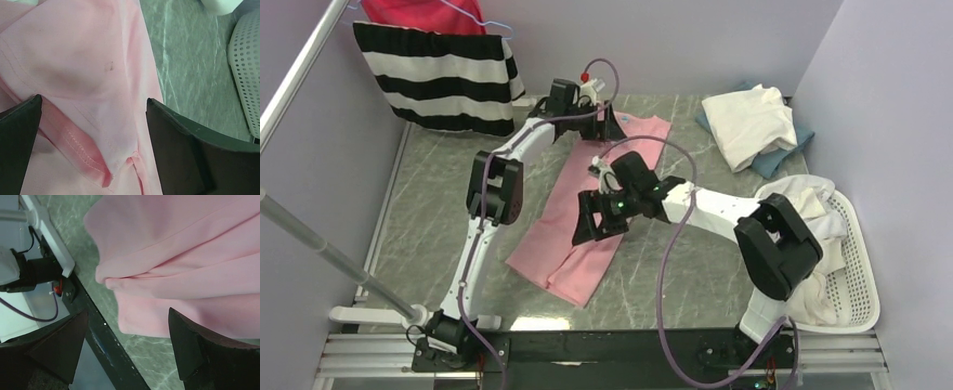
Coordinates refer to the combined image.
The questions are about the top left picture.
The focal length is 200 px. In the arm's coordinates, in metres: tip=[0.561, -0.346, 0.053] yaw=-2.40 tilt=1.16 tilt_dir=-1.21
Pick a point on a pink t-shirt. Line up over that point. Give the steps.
Pink t-shirt: pixel (76, 50)
Going straight down, the gripper lands at: (77, 101)
Offset right in the picture: about -0.003 m
Offset up in the picture: about 0.041 m
Picture right, in the arm's axes = (cos(yaw), sin(yaw)) = (cos(-2.40), sin(-2.40)) = (-0.737, -0.675)
Picture up, in the arm's axes = (-sin(yaw), cos(yaw)) = (0.675, -0.737)
Move = offset right * picture right + offset up * picture up = -0.003 * (-0.737, -0.675) + 0.041 * (0.675, -0.737) = (0.030, -0.028) m
Goal = tip + move = (0.561, -0.346) + (0.030, -0.028) = (0.591, -0.374) m
Distance to move = sqrt(0.030^2 + (-0.028)^2) = 0.041 m
Lined up before moving (within 0.02 m)? 0.041 >= 0.02, so no
